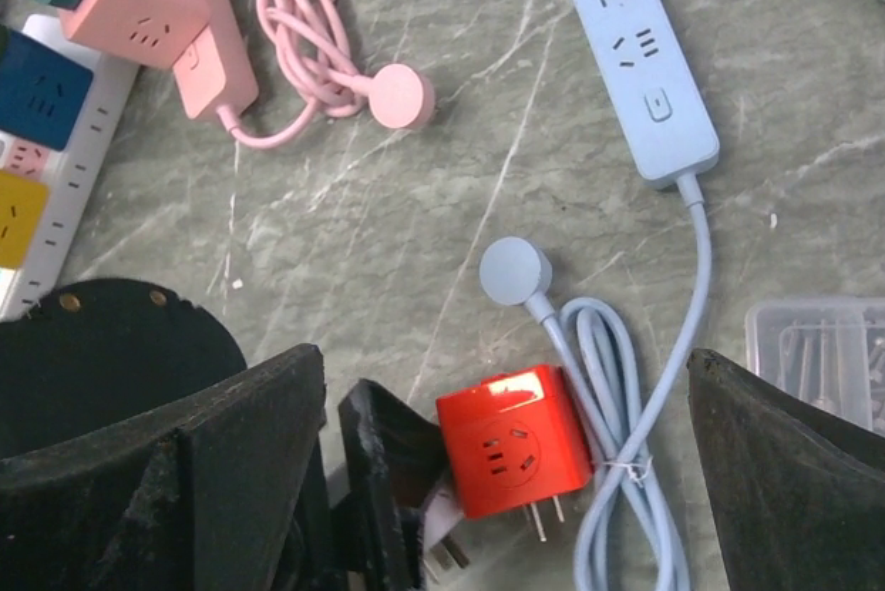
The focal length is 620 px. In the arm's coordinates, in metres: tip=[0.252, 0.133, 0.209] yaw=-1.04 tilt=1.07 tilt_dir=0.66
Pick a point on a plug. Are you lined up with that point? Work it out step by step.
Plug: pixel (508, 419)
Going straight down, the gripper lands at: (600, 381)
Error right in the picture ≈ -0.037 m
Error up in the picture ≈ -0.019 m
Picture right, in the arm's axes = (cos(yaw), sin(yaw)) = (cos(-1.04), sin(-1.04)) = (0.506, -0.862)
Picture up, in the arm's axes = (-sin(yaw), cos(yaw)) = (0.862, 0.506)
Move = error right * picture right + error up * picture up = -0.037 * (0.506, -0.862) + (-0.019) * (0.862, 0.506) = (-0.035, 0.022) m
Goal = tip + move = (0.252, 0.133) + (-0.035, 0.022) = (0.217, 0.155) m
Distance to move = sqrt((-0.035)^2 + 0.022^2) = 0.041 m
Lined up (within 0.02 m)? 0.041 >= 0.02, so no
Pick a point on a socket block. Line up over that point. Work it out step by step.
Socket block: pixel (140, 17)
Going straight down, the gripper lands at: (600, 381)
Error right in the picture ≈ -0.260 m
Error up in the picture ≈ 0.213 m
Picture right, in the arm's axes = (cos(yaw), sin(yaw)) = (cos(-1.04), sin(-1.04)) = (0.506, -0.862)
Picture up, in the arm's axes = (-sin(yaw), cos(yaw)) = (0.862, 0.506)
Move = error right * picture right + error up * picture up = -0.260 * (0.506, -0.862) + 0.213 * (0.862, 0.506) = (0.052, 0.332) m
Goal = tip + move = (0.252, 0.133) + (0.052, 0.332) = (0.304, 0.465) m
Distance to move = sqrt(0.052^2 + 0.332^2) = 0.336 m
Already lined up (within 0.02 m)? 0.336 >= 0.02, so no
